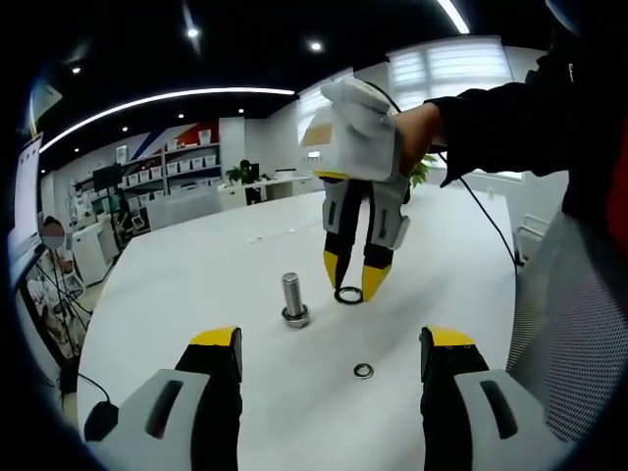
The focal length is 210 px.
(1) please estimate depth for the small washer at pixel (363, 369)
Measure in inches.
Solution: I'd estimate 6.9 inches.
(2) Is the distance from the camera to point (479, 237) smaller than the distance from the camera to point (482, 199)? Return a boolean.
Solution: True
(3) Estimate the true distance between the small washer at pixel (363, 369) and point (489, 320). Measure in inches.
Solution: Around 7.3 inches.
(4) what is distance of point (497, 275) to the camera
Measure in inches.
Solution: That's 11.6 inches.
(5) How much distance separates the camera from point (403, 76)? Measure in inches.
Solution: Looks like 77.6 inches.
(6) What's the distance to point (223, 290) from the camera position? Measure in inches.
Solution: Approximately 12.5 inches.
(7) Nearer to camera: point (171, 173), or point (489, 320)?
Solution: Going with point (489, 320).
